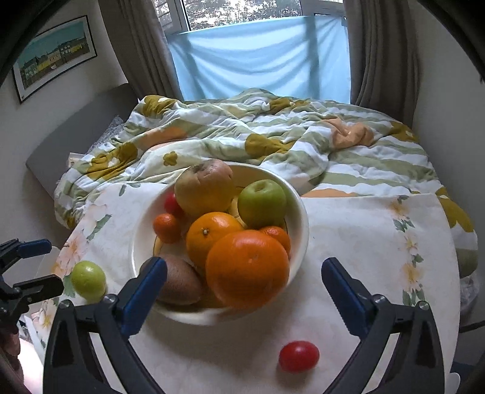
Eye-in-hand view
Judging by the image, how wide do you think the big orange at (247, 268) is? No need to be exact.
0.06 m
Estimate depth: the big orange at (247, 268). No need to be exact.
0.11 m
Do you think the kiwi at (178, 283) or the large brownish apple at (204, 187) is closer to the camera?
The kiwi
